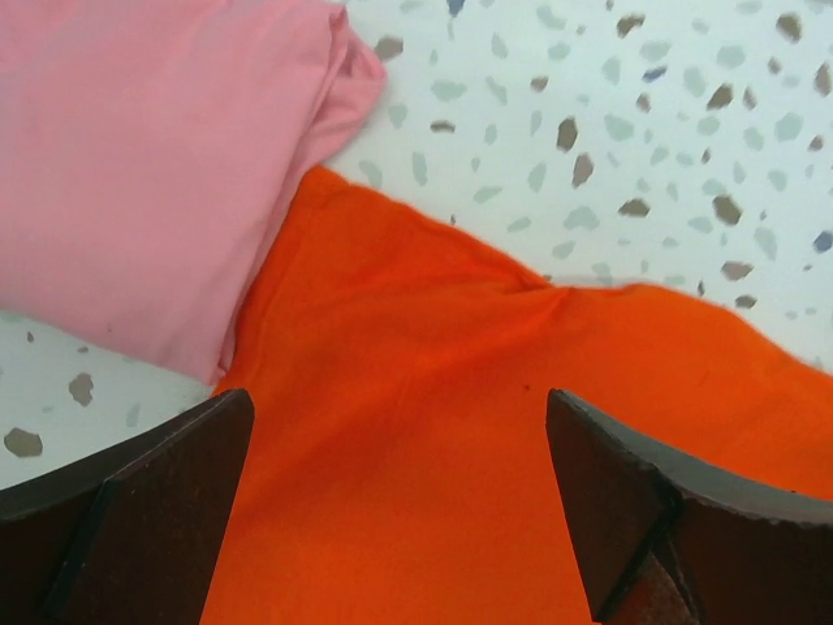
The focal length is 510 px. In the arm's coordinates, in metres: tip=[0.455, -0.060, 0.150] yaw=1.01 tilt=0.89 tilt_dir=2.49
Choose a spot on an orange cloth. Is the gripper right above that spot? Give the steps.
Orange cloth: at (404, 352)
Going straight down, the gripper lands at: (380, 371)
Gap right in the picture ≈ 0.013 m
Gap up in the picture ≈ 0.011 m
Picture right, in the arm's axes = (cos(yaw), sin(yaw)) = (cos(1.01), sin(1.01)) = (0.532, 0.847)
Picture up, in the arm's axes = (-sin(yaw), cos(yaw)) = (-0.847, 0.532)
Move = gap right · picture right + gap up · picture up = 0.013 · (0.532, 0.847) + 0.011 · (-0.847, 0.532) = (-0.002, 0.017) m
Goal = tip + move = (0.455, -0.060) + (-0.002, 0.017) = (0.453, -0.043) m
Length of the move = √((-0.002)² + 0.017²) = 0.017 m
Lined up (within 0.02 m)? 0.017 < 0.02, so yes
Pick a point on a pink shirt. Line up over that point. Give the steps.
Pink shirt: at (165, 124)
Going straight down, the gripper lands at: (380, 371)
Gap right in the picture ≈ -0.106 m
Gap up in the picture ≈ 0.121 m
Picture right, in the arm's axes = (cos(yaw), sin(yaw)) = (cos(1.01), sin(1.01)) = (0.532, 0.847)
Picture up, in the arm's axes = (-sin(yaw), cos(yaw)) = (-0.847, 0.532)
Move = gap right · picture right + gap up · picture up = -0.106 · (0.532, 0.847) + 0.121 · (-0.847, 0.532) = (-0.159, -0.025) m
Goal = tip + move = (0.455, -0.060) + (-0.159, -0.025) = (0.296, -0.085) m
Length of the move = √((-0.159)² + (-0.025)²) = 0.161 m
Lined up before the move (within 0.02 m)? 0.161 ≥ 0.02, so no
